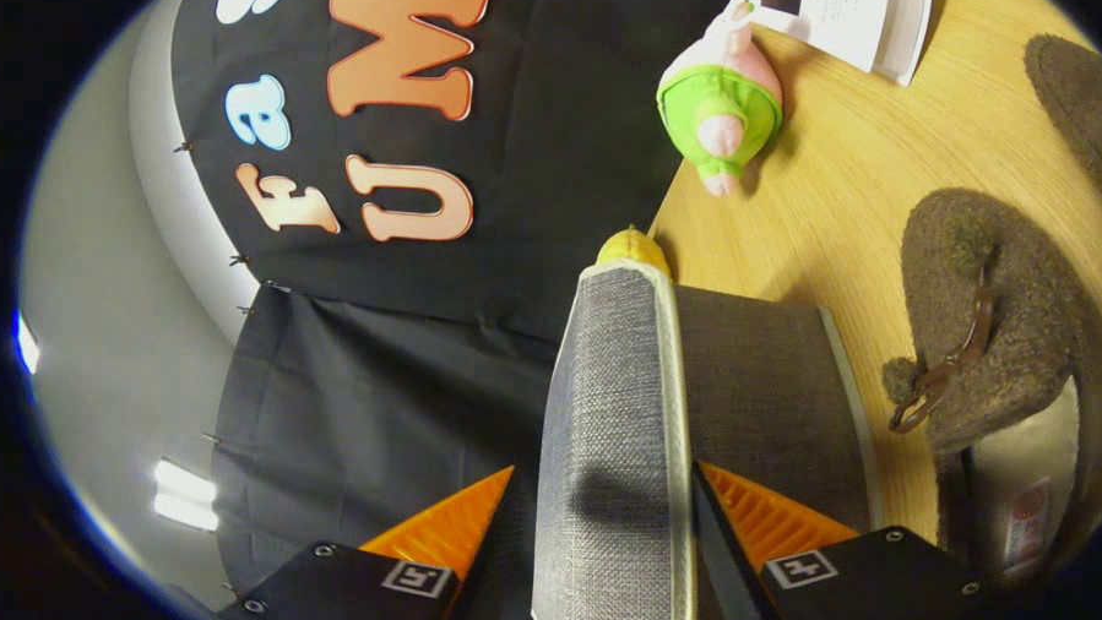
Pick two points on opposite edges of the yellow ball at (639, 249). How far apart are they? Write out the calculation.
Actual span: about 8.6 cm
Endpoints: (605, 243), (664, 255)
Span in pixels = sqrt((664 - 605)^2 + (255 - 243)^2) = 60 px
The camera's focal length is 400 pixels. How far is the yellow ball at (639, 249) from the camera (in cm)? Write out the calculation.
Distance from the camera = focal length * actual span / span in pixels = 400 * 8.6 / 60 = 57.3 cm
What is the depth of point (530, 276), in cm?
98.6
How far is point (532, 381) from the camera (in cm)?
108.7
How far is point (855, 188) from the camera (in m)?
0.24
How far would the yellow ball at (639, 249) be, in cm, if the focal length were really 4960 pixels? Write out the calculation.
Distance from the camera = focal length * actual span / span in pixels = 4960 * 8.6 / 60 = 710.9 cm
